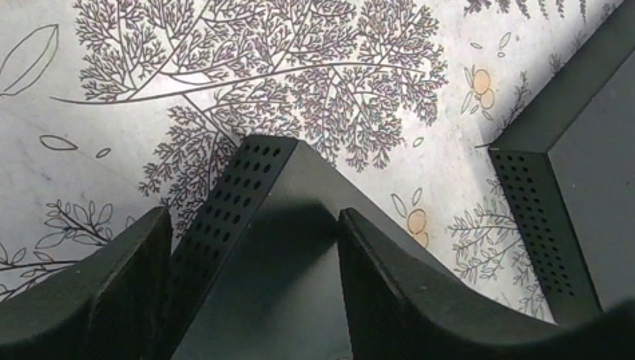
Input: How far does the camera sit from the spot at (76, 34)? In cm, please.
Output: 13.1 cm
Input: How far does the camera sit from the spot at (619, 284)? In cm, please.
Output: 25.3 cm
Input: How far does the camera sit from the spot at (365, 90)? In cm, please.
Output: 18.9 cm
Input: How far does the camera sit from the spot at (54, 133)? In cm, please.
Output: 13.0 cm
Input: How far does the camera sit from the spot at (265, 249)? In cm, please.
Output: 14.1 cm
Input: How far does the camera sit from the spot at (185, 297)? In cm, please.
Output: 13.6 cm
